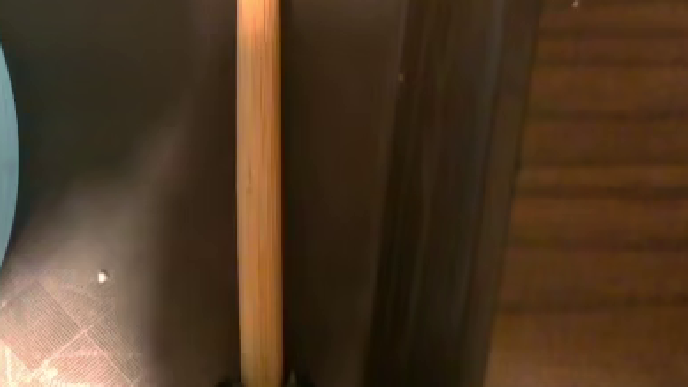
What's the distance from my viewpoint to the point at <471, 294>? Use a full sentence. Seen from the camera, the point at <471, 294> lies at a depth of 9.9 cm.
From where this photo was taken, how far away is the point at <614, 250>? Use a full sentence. Seen from the camera, the point at <614, 250> lies at a depth of 10.2 cm.
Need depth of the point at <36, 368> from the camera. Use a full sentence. From the lens, the point at <36, 368> is about 9.3 cm away.
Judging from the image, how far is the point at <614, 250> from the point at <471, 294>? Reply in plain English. Straight-line distance, the point at <614, 250> to the point at <471, 294>: 2.5 cm.
